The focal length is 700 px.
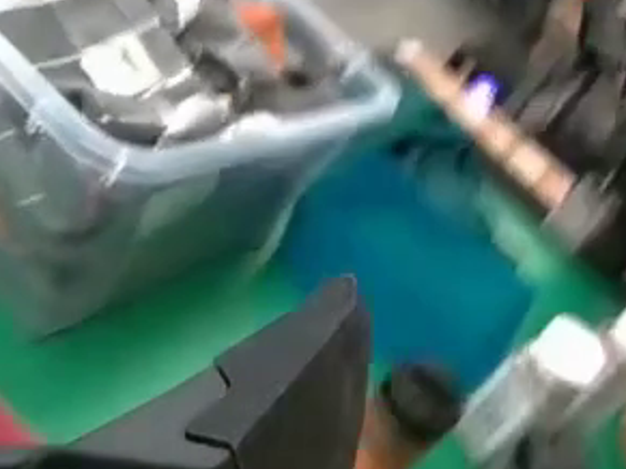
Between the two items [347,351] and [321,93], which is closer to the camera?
[347,351]

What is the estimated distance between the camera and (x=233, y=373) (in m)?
0.077

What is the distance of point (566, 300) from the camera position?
2.312ft

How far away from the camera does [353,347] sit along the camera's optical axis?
9.3 centimetres

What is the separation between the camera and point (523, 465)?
365 mm

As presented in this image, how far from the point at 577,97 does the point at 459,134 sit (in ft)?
8.542

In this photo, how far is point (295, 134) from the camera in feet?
1.295

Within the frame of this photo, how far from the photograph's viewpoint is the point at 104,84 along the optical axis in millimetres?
369

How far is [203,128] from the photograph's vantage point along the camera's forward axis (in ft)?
1.153

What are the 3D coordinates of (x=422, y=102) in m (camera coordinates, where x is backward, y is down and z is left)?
(-0.774, -0.149, -0.124)

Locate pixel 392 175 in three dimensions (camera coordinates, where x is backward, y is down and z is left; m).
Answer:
(-0.581, -0.049, -0.067)

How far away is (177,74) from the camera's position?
14.93 inches

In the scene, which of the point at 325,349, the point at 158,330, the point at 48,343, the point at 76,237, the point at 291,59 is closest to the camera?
the point at 325,349

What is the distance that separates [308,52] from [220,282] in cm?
17.5

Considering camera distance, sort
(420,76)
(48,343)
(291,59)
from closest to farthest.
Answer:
(48,343)
(291,59)
(420,76)

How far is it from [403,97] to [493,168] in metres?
0.155

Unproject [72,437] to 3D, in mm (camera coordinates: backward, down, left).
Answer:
(-384, 100, 115)

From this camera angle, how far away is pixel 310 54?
1.677 feet

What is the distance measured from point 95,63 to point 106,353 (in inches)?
6.33

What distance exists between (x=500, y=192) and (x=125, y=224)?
54.4 centimetres

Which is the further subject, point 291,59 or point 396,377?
point 291,59

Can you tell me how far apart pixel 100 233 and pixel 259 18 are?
7.54 inches

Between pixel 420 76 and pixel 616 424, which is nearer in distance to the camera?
pixel 616 424
